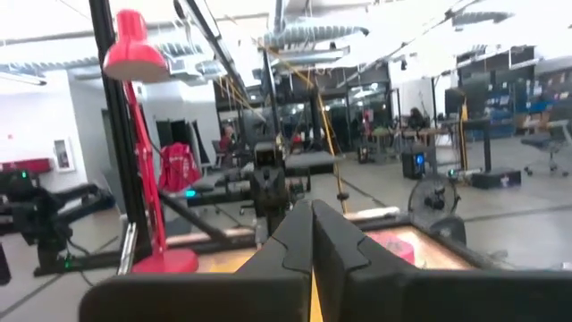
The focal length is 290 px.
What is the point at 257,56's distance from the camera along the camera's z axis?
213.98 inches

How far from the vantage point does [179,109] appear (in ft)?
17.72

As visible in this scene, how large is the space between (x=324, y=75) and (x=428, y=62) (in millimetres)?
2022

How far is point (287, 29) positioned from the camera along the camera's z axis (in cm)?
468.1

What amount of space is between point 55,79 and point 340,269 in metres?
6.38

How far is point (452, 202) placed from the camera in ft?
8.86

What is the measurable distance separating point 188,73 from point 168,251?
17.285 ft

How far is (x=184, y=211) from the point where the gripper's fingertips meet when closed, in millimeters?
711

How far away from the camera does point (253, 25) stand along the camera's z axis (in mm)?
4685

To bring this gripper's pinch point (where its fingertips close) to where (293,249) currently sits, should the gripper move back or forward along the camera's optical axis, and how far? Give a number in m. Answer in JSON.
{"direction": "back", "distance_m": 0.042}

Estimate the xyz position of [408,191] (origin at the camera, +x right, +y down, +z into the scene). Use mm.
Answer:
(1921, 439, 4430)

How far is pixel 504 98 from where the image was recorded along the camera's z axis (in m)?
5.20

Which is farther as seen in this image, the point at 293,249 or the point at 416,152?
the point at 416,152

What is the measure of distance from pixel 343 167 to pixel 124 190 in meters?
6.43

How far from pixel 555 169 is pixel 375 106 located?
3.09 m

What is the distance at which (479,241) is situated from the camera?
2.53m

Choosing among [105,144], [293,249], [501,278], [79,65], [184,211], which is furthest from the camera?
[105,144]

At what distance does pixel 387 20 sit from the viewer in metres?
4.66

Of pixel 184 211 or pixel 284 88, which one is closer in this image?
pixel 184 211

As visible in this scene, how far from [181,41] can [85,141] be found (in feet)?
8.42

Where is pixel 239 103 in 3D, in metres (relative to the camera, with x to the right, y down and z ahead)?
(-0.839, -1.129, 5.481)

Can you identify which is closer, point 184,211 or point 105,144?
point 184,211

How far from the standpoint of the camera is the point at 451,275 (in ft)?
0.12

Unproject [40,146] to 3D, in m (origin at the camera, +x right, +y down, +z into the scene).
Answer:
(-4.116, -0.287, 4.868)

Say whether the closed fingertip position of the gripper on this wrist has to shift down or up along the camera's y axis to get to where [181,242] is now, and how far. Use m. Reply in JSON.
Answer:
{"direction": "down", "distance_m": 0.209}

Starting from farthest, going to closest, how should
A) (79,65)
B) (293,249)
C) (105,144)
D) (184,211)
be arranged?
(105,144) → (79,65) → (184,211) → (293,249)

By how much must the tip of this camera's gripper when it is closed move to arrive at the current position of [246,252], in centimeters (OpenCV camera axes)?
(-10.7, 21.3, 64.0)
